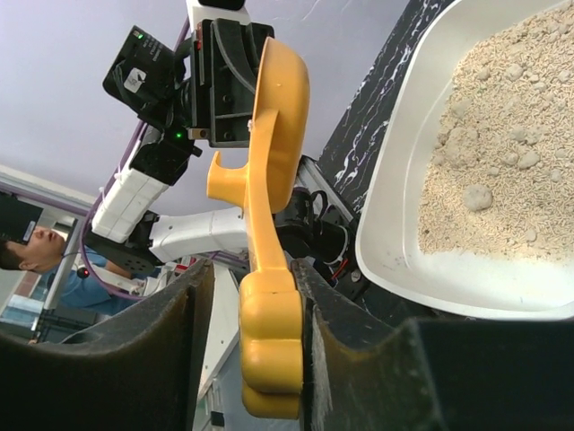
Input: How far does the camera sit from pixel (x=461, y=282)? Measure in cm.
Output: 41.5cm.
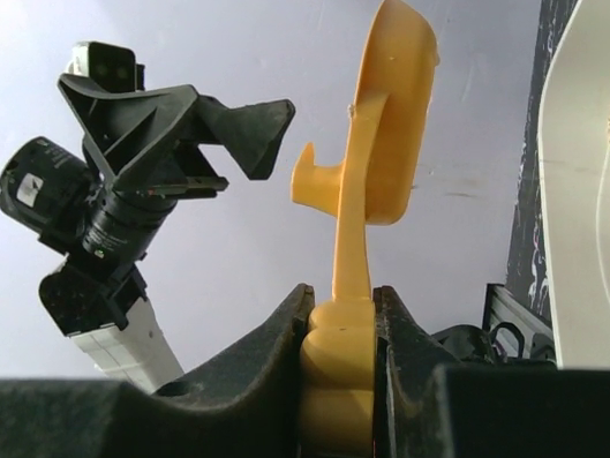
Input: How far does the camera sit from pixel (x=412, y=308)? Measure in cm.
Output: 81.2cm.
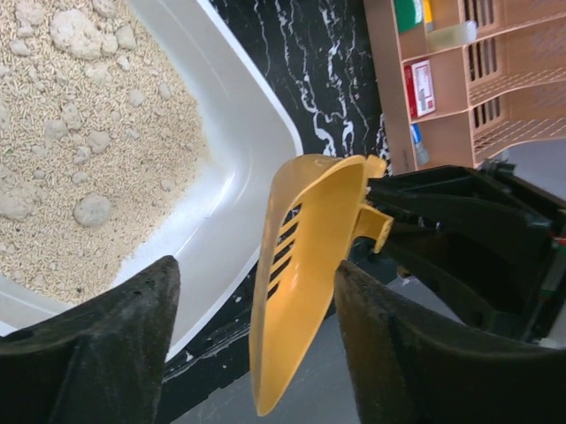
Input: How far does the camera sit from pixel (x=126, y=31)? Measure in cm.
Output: 32.4cm.
